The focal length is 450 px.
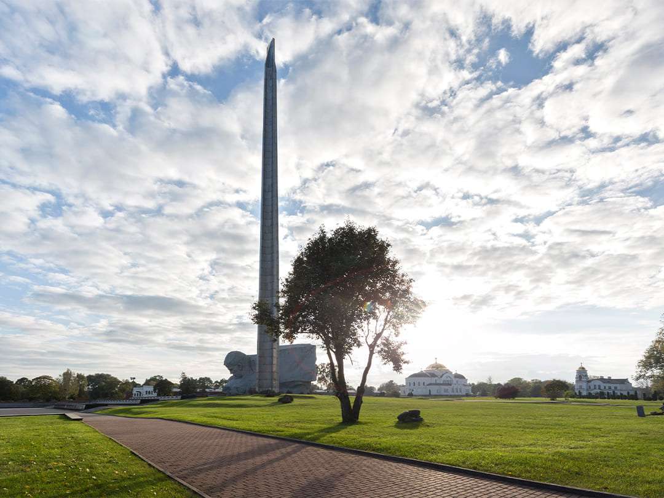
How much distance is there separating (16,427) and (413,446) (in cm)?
2496

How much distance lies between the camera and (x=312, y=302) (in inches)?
1158

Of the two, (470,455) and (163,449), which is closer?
(470,455)

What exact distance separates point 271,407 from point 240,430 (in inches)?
885

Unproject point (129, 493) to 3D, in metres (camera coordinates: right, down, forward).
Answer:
(-5.07, 6.12, 11.19)

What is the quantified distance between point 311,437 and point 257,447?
3.50m

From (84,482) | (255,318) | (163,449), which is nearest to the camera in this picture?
(84,482)

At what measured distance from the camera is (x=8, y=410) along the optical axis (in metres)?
57.3

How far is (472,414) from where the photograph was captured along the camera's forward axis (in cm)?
3606

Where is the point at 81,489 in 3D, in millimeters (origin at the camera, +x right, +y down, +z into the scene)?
(-6370, 6120, 11367)

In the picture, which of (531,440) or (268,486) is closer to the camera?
(268,486)

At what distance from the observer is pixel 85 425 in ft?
97.9

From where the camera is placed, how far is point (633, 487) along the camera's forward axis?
37.4ft

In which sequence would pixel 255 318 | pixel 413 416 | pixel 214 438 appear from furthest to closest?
1. pixel 255 318
2. pixel 413 416
3. pixel 214 438

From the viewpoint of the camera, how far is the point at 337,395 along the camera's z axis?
99.5 ft

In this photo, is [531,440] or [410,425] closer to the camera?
[531,440]

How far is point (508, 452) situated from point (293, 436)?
34.1ft

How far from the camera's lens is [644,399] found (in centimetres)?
7456

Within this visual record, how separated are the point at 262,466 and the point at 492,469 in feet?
24.1

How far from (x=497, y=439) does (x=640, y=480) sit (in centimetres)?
794

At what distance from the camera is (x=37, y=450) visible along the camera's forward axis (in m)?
17.2

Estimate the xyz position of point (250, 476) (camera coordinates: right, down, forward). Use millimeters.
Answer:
(-2437, 6814, 13375)

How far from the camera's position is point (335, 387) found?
1210 inches
